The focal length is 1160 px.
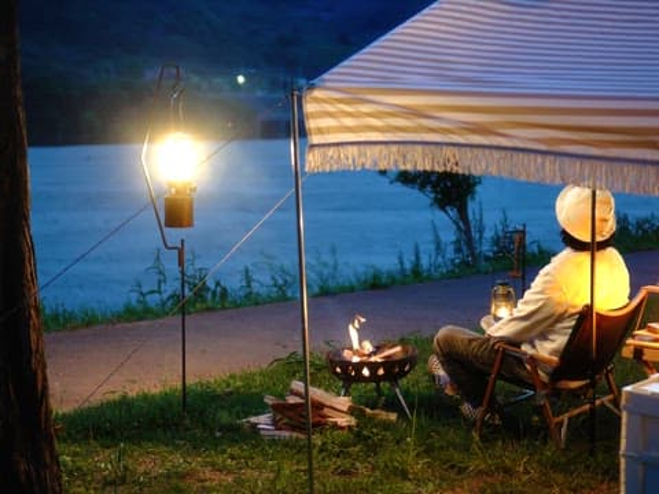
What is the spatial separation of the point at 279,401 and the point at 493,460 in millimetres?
1304

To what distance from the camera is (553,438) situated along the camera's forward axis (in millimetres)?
5843

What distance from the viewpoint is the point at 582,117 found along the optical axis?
14.4 ft

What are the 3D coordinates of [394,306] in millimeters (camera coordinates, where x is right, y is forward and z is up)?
(624, 11131, -571)

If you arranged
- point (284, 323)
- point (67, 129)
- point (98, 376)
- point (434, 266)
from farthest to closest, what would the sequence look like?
point (67, 129) > point (434, 266) > point (284, 323) > point (98, 376)

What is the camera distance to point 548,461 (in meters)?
5.68

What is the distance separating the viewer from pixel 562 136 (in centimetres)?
443

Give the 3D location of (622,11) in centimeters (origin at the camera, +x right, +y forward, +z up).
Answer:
(141, 558, 113)

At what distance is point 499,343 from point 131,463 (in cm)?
198

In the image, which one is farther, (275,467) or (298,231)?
(275,467)

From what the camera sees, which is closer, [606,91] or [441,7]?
[606,91]

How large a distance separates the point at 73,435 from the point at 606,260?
3.06m

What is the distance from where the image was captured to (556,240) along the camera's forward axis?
25.6m

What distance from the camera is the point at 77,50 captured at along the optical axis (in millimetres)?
54293

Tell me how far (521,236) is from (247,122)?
2.41m

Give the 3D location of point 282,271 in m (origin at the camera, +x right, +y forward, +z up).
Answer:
(-0.63, 15.48, -0.32)

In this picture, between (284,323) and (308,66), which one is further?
(284,323)

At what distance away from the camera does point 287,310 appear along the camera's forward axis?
36.3ft

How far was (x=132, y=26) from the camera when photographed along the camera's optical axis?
5763 cm

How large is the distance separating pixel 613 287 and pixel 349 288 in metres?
7.04

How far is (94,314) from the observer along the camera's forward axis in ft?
39.0

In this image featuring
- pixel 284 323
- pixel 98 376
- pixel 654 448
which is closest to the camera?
pixel 654 448

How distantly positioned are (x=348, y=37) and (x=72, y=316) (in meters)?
4.11
